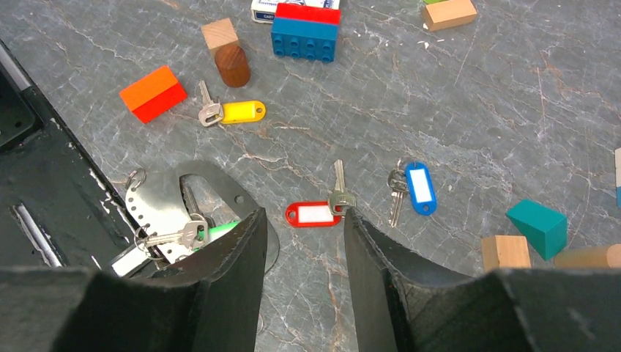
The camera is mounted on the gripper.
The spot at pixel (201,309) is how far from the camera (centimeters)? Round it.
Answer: The depth is 5 centimeters.
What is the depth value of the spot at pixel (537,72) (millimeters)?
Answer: Depth: 324 millimeters.
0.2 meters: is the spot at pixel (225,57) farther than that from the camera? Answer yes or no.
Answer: yes
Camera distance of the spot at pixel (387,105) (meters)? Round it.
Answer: Looks like 0.31 meters.
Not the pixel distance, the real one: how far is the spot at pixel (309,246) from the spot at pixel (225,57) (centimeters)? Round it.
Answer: It's about 19 centimeters.
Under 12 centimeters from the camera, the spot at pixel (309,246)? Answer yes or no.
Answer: no
